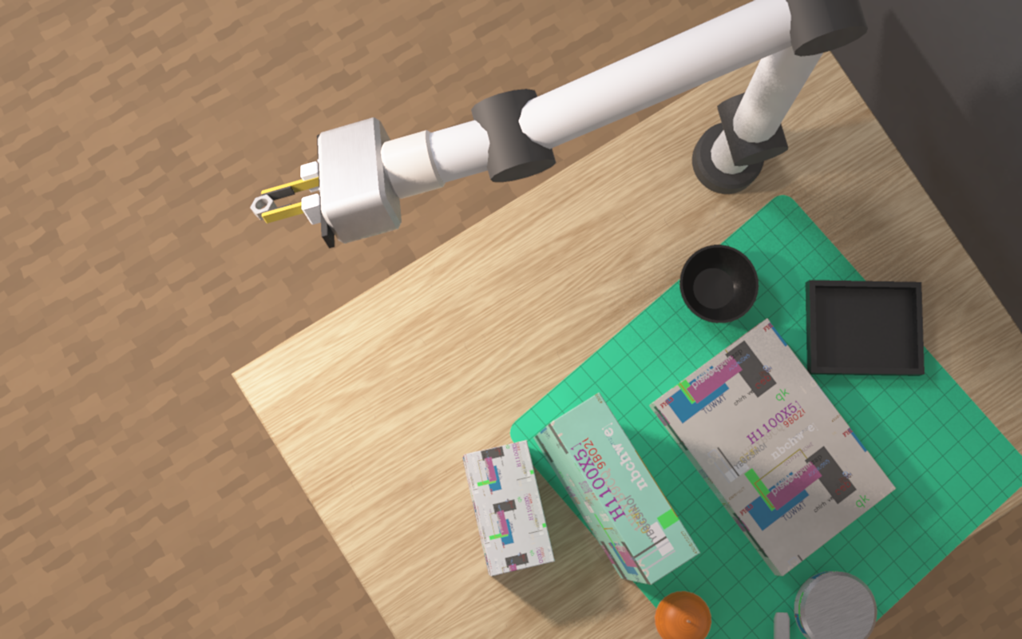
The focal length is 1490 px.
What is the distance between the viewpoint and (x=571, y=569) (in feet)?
5.400

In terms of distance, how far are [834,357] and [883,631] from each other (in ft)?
2.847

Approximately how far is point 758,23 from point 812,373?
597 millimetres

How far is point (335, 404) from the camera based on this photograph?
5.434 ft

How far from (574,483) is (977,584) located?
1.138m

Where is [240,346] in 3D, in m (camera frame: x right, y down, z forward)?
(-0.434, 0.043, 2.399)

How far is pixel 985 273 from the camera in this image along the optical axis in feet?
6.640

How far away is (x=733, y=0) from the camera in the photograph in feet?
8.310

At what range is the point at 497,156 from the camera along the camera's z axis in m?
1.283

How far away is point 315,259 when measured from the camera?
95.53 inches

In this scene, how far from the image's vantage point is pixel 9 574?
91.59 inches

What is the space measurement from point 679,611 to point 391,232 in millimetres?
1032

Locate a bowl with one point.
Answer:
[718, 283]

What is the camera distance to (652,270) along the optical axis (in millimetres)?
1700

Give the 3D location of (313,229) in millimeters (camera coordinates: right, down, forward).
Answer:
(-322, -146, 2433)

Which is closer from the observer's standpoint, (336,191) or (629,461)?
(336,191)

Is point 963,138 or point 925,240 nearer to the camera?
point 925,240

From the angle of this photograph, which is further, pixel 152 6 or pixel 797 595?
pixel 152 6
